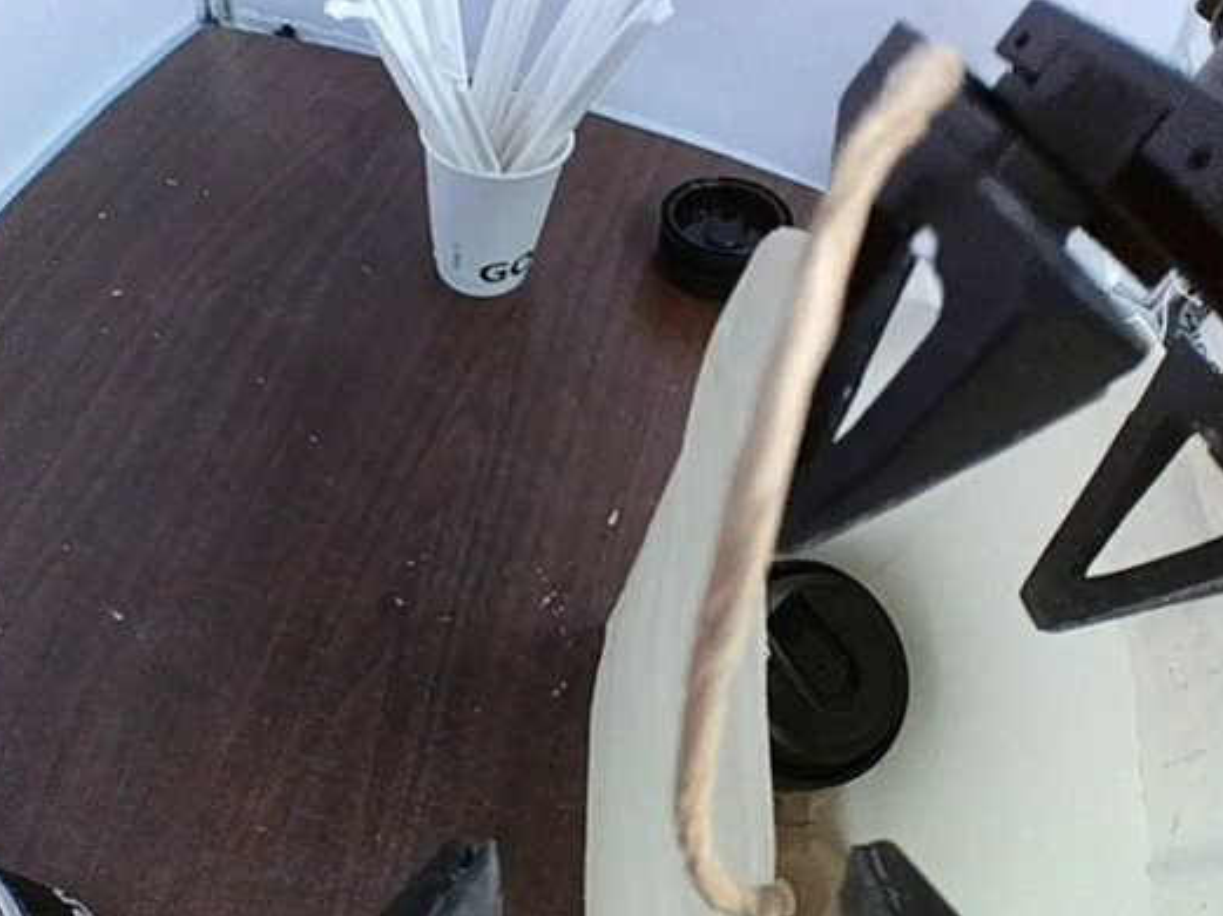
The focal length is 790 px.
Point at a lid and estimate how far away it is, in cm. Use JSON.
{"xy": [839, 670], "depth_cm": 28.3}
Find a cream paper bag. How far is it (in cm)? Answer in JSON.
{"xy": [1083, 783], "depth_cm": 20.9}
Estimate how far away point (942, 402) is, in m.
0.09
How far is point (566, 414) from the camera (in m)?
0.46
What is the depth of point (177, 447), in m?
0.39
